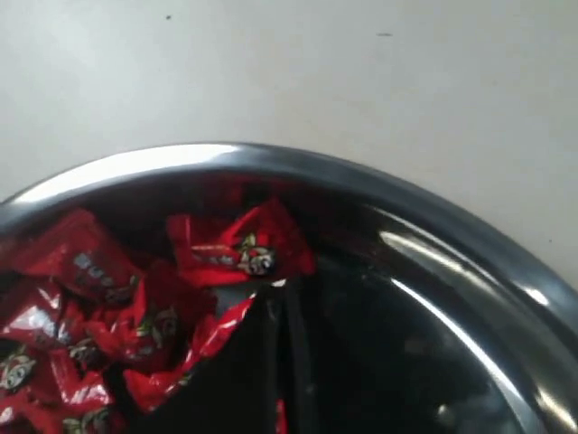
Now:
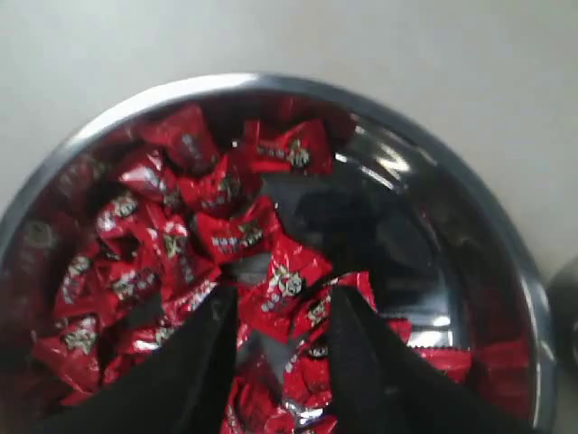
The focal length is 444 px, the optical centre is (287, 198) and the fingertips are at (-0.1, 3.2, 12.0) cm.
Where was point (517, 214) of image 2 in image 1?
out of view
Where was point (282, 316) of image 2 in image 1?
out of view
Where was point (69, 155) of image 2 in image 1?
out of view
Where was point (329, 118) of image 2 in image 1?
[291, 197]
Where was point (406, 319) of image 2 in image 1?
out of view
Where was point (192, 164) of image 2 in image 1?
[103, 291]
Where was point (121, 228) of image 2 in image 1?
[11, 409]
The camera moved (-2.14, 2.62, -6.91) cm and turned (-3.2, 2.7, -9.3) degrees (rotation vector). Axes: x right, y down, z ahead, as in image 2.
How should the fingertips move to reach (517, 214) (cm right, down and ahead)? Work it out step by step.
In image 1: out of view, so can't triangulate
Estimated depth ~ 20.3 cm
Right of the camera = (x - centre x) * depth / focal length = (517 - 287) * 20.3 / 444 = 10.5 cm
Down from the camera = (y - centre y) * depth / focal length = (214 - 198) * 20.3 / 444 = 0.7 cm
From the fingertips = (right, down, depth) - fingertips = (10.5, 0.7, 20.3) - (-0.1, 3.2, 12.0) = (10.6, -2.5, 8.3) cm
Between the fingers? no
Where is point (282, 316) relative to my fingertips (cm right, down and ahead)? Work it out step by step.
In image 1: out of view, so can't triangulate
Estimated depth ~ 19.9 cm
Right of the camera = (x - centre x) * depth / focal length = (282 - 287) * 19.9 / 444 = -0.2 cm
Down from the camera = (y - centre y) * depth / focal length = (316 - 198) * 19.9 / 444 = 5.3 cm
From the fingertips = (right, down, depth) - fingertips = (-0.2, 5.3, 19.9) - (-0.1, 3.2, 12.0) = (-0.1, 2.1, 7.9) cm
Between the fingers? no
